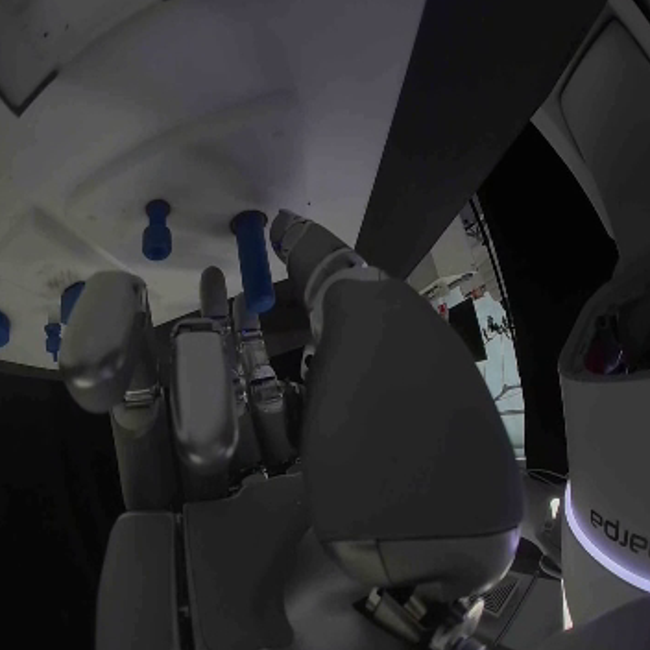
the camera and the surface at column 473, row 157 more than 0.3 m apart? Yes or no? No.
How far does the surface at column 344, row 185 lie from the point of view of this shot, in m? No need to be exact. 0.15 m.
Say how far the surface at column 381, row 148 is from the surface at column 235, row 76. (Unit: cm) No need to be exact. 9 cm.
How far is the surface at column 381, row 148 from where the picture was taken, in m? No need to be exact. 0.13 m.
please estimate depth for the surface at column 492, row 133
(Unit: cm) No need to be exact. 14 cm.
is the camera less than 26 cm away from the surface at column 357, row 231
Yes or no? Yes.
